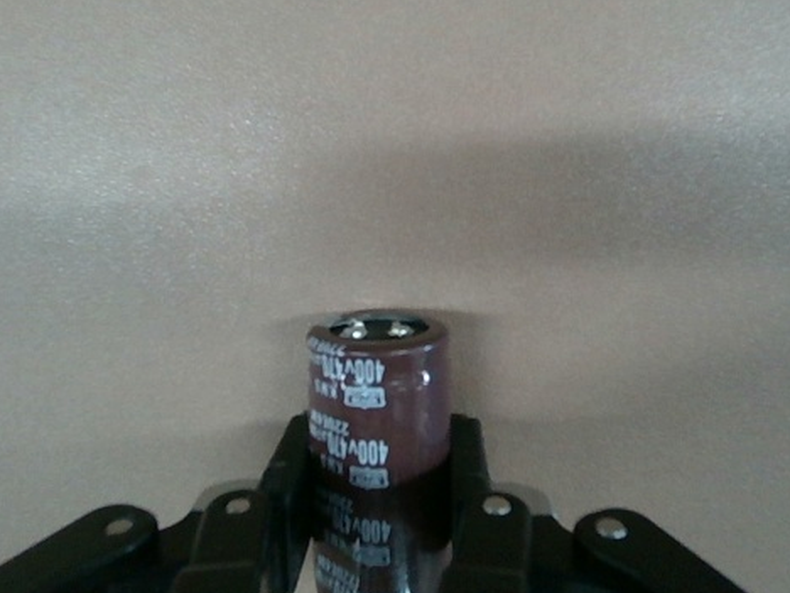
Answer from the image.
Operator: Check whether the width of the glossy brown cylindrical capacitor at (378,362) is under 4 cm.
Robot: yes
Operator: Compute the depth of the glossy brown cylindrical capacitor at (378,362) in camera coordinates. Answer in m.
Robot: I'd estimate 0.130 m.
